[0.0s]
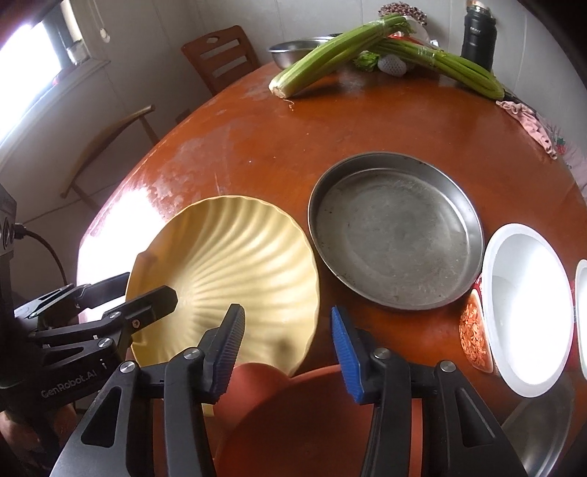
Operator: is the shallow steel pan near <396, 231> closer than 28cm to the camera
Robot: Yep
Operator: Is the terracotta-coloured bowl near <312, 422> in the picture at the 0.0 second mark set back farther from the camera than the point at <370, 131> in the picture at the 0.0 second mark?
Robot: Nope
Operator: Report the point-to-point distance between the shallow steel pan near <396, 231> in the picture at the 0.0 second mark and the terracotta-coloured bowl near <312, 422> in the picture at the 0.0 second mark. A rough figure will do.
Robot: About 14cm
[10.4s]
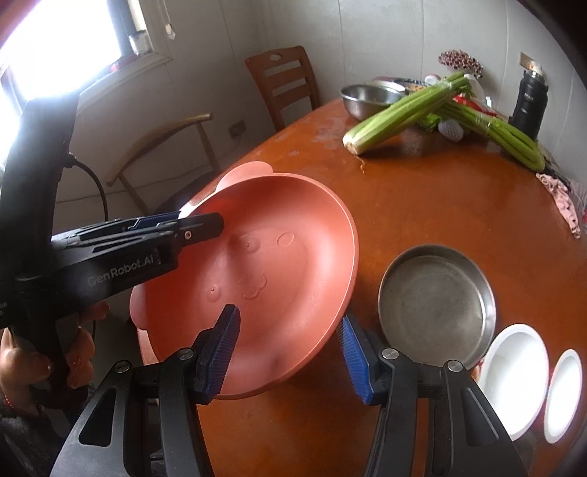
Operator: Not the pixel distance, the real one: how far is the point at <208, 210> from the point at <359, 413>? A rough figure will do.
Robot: About 21cm
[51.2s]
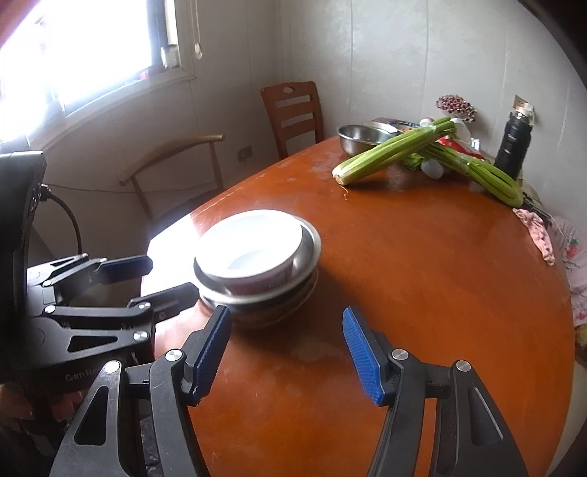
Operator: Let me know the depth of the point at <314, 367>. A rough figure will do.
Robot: About 21cm
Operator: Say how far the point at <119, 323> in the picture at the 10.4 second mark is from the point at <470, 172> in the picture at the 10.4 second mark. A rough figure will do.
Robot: About 144cm
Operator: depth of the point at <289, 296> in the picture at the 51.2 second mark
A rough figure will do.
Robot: About 21cm
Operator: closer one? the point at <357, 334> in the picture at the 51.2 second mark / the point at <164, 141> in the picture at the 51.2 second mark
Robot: The point at <357, 334> in the picture at the 51.2 second mark
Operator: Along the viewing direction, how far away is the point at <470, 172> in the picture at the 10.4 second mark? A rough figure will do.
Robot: About 30cm
